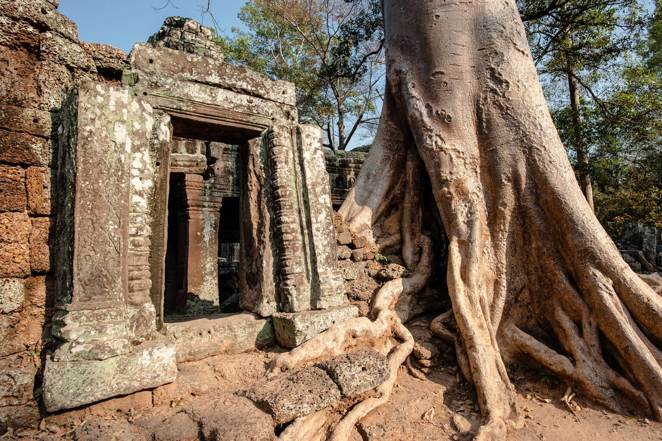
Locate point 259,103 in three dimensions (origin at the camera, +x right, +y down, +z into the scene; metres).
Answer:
(-0.65, -1.07, 3.56)

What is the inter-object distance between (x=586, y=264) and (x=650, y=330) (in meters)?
0.68

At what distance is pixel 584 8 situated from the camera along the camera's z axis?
6594 mm

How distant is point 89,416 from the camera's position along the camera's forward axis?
6.95 ft

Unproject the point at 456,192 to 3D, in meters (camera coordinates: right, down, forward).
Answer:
(1.22, -0.27, 3.79)

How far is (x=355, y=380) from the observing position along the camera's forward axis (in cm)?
247

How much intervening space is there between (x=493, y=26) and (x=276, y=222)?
119 inches

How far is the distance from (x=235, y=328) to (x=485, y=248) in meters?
2.37

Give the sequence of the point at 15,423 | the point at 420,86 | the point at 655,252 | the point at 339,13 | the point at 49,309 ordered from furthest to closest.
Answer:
the point at 339,13
the point at 655,252
the point at 420,86
the point at 49,309
the point at 15,423

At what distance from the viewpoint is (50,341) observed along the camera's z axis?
239 cm

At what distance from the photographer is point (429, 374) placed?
325 cm

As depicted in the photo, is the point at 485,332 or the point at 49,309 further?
the point at 485,332

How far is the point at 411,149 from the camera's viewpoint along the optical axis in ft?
14.5

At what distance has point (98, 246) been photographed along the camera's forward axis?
240 cm

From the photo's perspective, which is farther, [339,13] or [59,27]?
[339,13]

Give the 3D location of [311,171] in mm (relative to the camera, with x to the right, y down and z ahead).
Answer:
(-174, -449, 3553)

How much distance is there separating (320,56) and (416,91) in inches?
472

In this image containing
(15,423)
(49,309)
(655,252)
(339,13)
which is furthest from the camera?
(339,13)

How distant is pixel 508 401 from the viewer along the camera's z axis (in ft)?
9.34

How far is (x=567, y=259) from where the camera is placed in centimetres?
346

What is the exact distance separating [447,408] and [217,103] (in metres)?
3.02

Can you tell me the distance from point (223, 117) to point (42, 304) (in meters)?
1.89

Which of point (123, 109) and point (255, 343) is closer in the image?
point (123, 109)
